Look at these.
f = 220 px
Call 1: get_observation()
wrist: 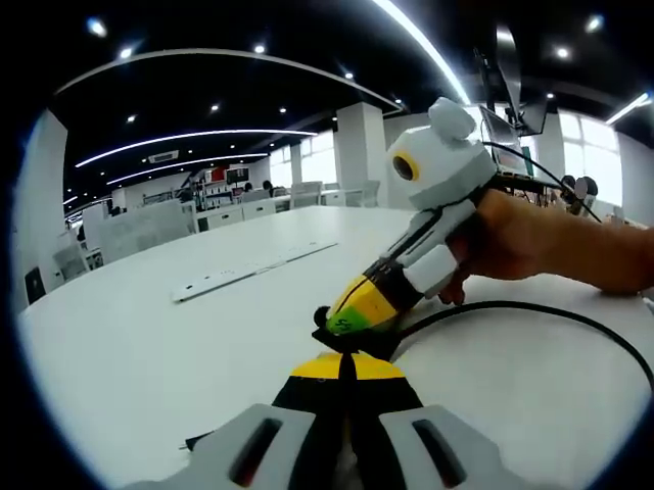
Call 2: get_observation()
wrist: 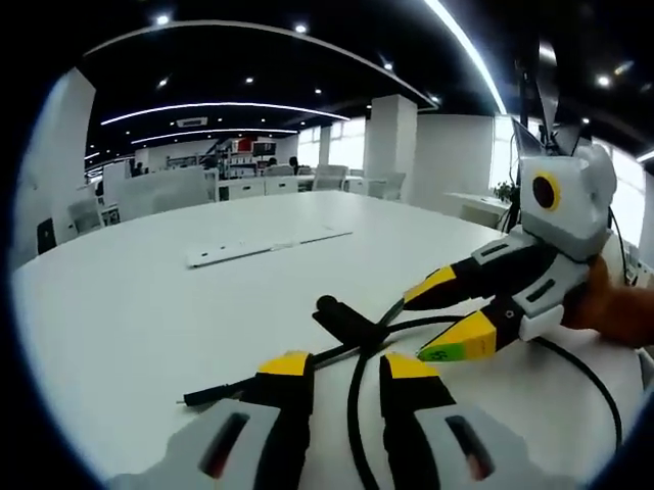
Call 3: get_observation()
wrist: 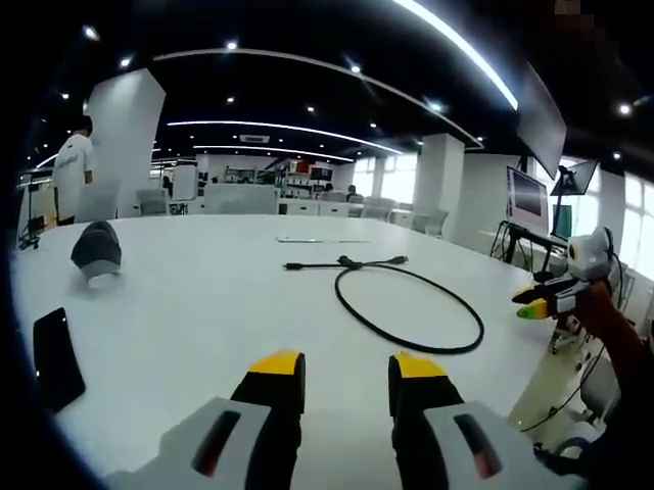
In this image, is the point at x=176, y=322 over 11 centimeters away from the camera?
Yep.
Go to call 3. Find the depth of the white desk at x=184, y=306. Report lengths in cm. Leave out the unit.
20.2
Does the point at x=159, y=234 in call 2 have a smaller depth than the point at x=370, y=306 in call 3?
Nope.
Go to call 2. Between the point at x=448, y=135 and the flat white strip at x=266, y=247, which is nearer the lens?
flat white strip at x=266, y=247
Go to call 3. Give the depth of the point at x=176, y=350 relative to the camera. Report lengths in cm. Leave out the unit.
13.6
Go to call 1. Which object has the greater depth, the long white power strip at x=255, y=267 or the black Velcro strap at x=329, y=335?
long white power strip
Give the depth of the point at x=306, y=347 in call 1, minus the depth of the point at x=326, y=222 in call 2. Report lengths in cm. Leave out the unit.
-31.3
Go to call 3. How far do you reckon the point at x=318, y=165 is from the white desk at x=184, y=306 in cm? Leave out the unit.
635.6
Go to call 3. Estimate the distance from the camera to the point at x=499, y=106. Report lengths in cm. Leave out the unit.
205.7
